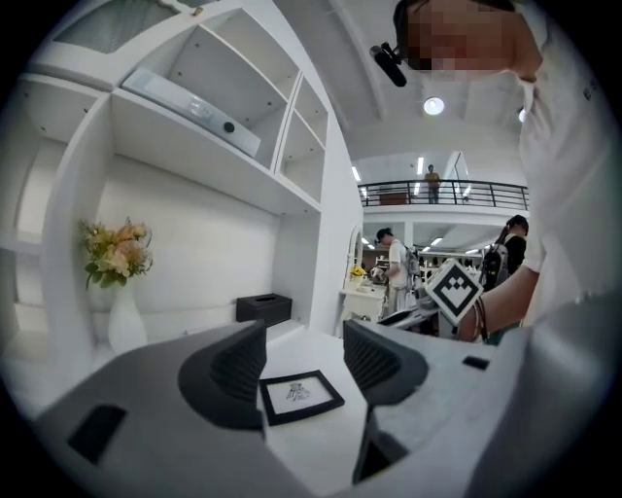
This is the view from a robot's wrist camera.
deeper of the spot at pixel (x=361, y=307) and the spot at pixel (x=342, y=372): the spot at pixel (x=361, y=307)
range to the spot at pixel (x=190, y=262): 0.4 m
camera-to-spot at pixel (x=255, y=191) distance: 0.5 m
